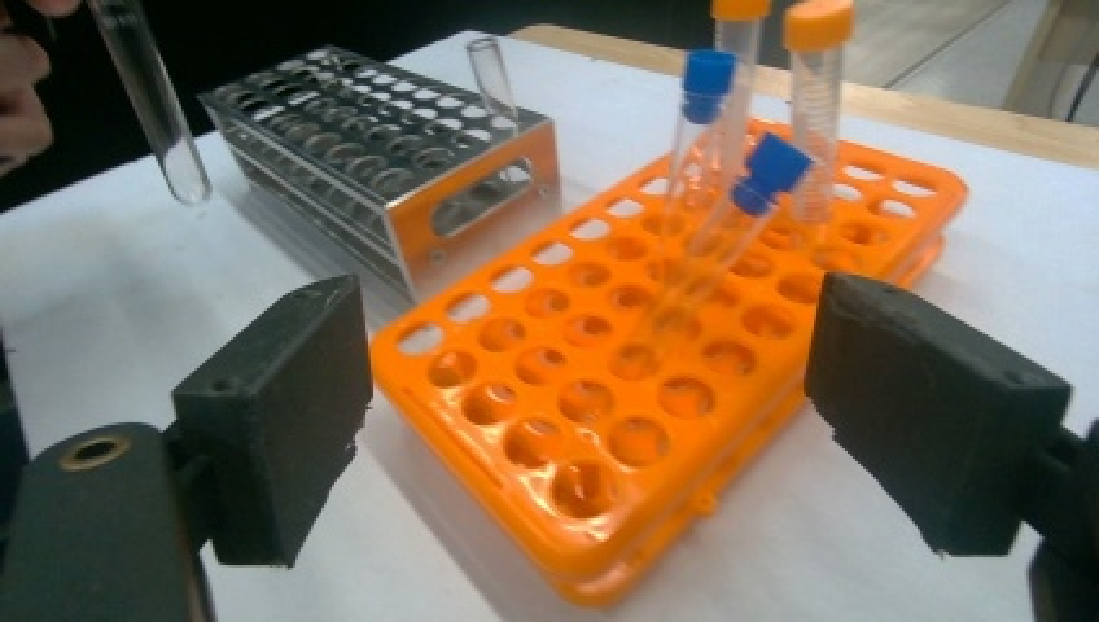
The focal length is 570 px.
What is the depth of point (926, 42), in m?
2.19
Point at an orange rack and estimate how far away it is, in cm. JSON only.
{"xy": [597, 452], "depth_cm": 16.8}
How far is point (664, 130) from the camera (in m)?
0.42
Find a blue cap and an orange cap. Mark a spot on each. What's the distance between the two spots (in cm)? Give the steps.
Blue cap: at (776, 164), depth ~ 15.3 cm
Orange cap: at (817, 27), depth ~ 18.2 cm
Difference in the image plane ~ 5.9 cm
Depth difference = 18.2 - 15.3 = 2.9 cm
Distance = sqrt(difference in the image plane**2 + depth difference**2) = sqrt(5.9**2 + 2.9**2) = 6.6 cm
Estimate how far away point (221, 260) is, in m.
0.36
